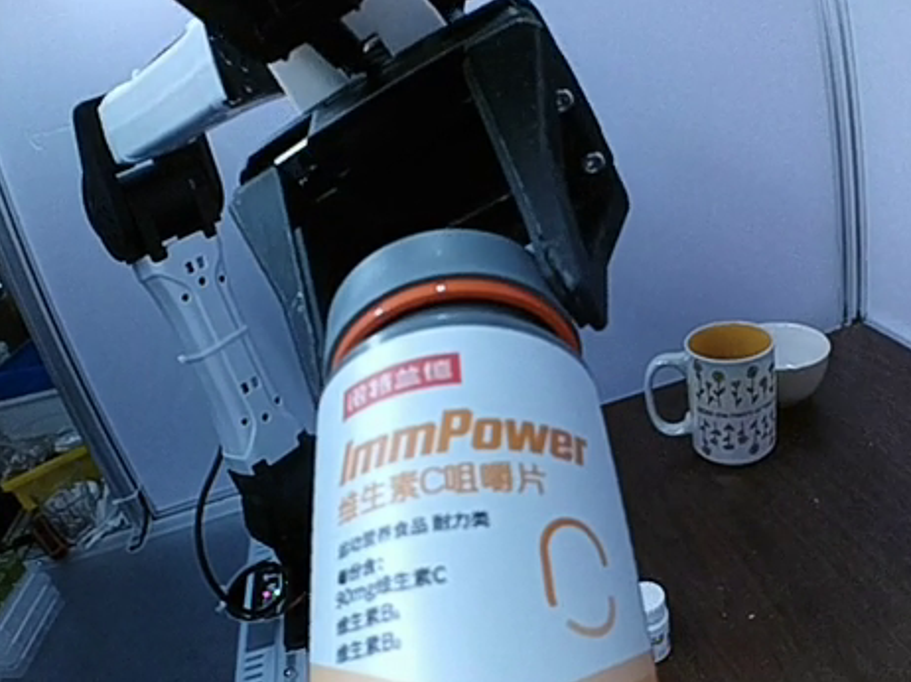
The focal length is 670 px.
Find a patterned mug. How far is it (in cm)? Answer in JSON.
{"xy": [734, 405], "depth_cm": 58.7}
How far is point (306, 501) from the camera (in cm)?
55.0
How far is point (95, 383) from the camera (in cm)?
69.4
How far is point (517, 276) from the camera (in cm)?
11.2
